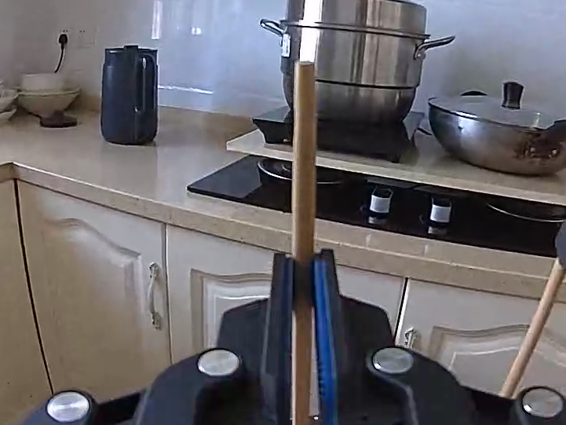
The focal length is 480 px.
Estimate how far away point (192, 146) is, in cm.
115.2
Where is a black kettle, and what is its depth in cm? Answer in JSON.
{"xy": [129, 75], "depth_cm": 108.6}
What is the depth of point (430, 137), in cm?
106.3
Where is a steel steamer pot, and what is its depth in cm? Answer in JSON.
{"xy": [364, 38], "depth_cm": 83.5}
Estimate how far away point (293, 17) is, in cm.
88.8
